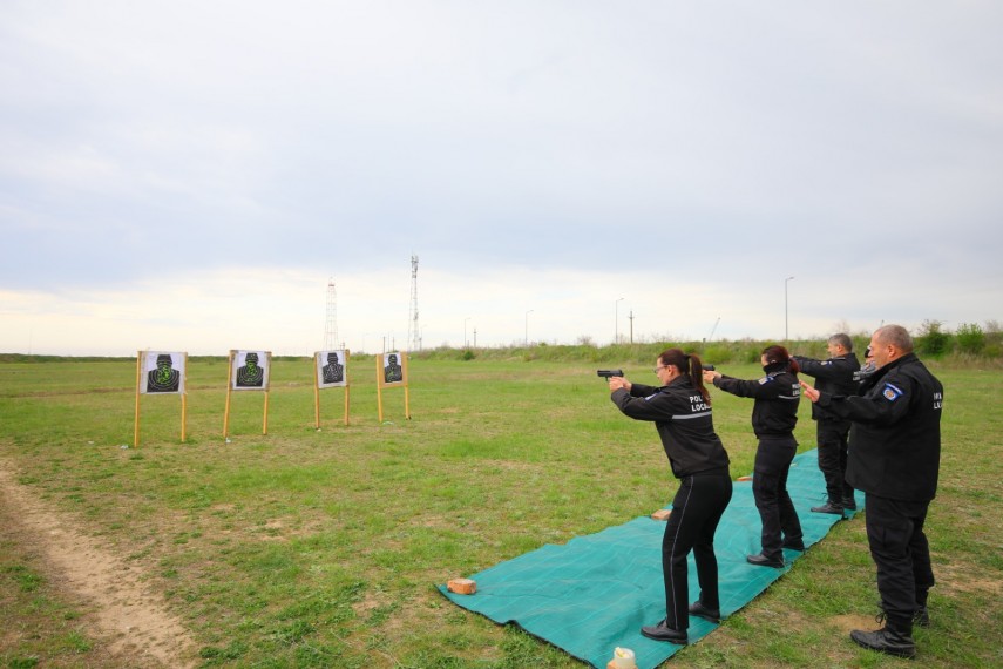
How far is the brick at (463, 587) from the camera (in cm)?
468.8
